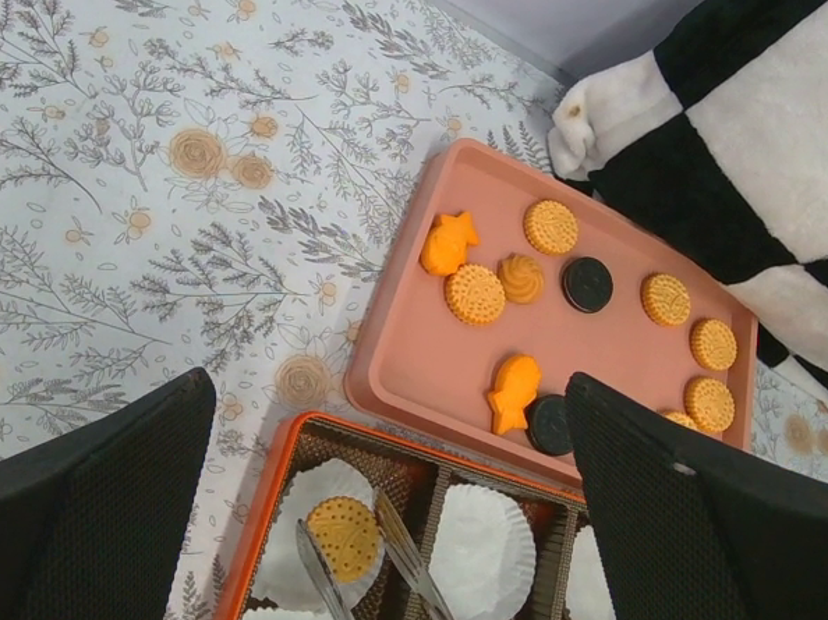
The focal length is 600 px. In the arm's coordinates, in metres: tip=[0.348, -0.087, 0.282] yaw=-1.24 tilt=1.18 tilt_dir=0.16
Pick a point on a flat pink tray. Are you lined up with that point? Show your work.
Flat pink tray: at (434, 371)
Where the gripper would land if lowered straight down: (244, 439)
Error right in the picture ≈ 0.131 m
Error up in the picture ≈ 0.051 m
Picture right, in the arm's axes = (cos(yaw), sin(yaw)) = (cos(-1.24), sin(-1.24)) = (0.325, -0.946)
Picture up, in the arm's axes = (-sin(yaw), cos(yaw)) = (0.946, 0.325)
Move = error right · picture right + error up · picture up = 0.131 · (0.325, -0.946) + 0.051 · (0.946, 0.325) = (0.091, -0.107) m
New position = tip + move = (0.348, -0.087) + (0.091, -0.107) = (0.439, -0.194) m
Length of the move = √(0.091² + (-0.107)²) = 0.140 m
Lined up (within 0.02 m)? 0.140 ≥ 0.02, so no
